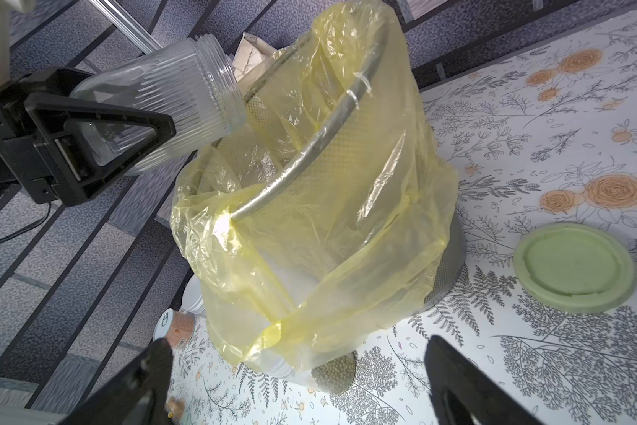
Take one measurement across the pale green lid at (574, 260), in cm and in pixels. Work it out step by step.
Actual size ≈ 8.2 cm
Edges: (574, 223), (574, 313)
Size in pixels = 313 − 223 = 90 px
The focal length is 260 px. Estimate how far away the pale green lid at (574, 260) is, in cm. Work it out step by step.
Distance = focal length × actual size / size in pixels = 260 × 8.2 / 90 = 23.7 cm
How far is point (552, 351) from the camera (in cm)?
23.0
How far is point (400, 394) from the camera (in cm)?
28.8
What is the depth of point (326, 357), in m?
0.187
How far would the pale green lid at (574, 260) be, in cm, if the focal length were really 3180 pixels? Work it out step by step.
Distance = focal length × actual size / size in pixels = 3180 × 8.2 / 90 = 289.7 cm
